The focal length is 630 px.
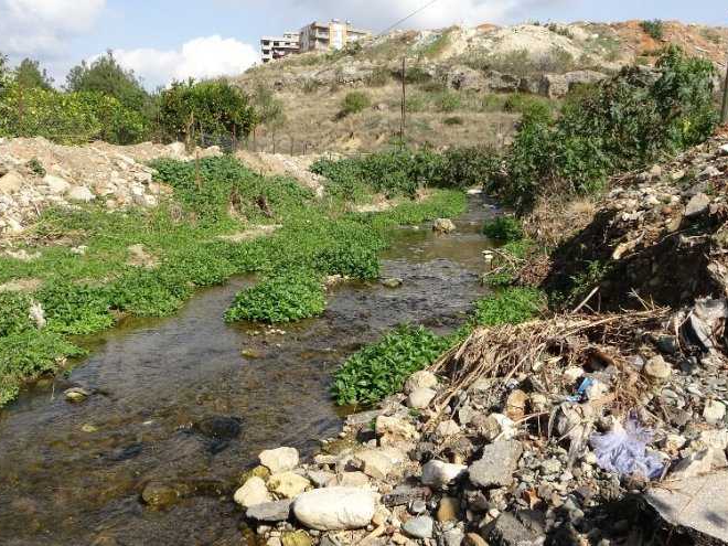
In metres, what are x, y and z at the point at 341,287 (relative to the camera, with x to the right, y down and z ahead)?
(-0.48, 0.30, 13.16)

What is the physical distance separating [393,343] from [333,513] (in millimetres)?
3678

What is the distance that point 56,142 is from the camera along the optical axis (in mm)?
19594

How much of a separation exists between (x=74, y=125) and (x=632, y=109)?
17.1 meters

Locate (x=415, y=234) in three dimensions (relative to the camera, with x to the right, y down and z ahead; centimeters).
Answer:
(159, -120, 1973)

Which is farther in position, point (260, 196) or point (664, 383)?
point (260, 196)

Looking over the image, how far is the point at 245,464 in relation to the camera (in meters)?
6.38

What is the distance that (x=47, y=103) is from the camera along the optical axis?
66.7 feet

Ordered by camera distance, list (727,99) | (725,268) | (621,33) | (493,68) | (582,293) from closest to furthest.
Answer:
(725,268), (582,293), (727,99), (493,68), (621,33)

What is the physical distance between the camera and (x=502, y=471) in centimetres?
502

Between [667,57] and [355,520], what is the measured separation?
591 inches

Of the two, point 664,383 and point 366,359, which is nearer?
point 664,383

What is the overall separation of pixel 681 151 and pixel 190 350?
1290cm

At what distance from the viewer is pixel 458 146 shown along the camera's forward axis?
3703 cm

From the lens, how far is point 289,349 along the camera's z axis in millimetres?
9642

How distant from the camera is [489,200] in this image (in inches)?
1043

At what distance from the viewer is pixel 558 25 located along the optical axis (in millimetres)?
64084

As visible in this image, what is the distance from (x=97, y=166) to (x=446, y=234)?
10315mm

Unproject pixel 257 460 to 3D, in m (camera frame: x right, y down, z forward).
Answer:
(-1.10, 1.93, 6.49)

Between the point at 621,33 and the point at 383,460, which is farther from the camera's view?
the point at 621,33

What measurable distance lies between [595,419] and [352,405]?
3148mm

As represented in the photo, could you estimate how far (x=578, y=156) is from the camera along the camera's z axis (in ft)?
53.6

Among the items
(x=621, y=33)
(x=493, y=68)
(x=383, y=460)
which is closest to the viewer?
(x=383, y=460)
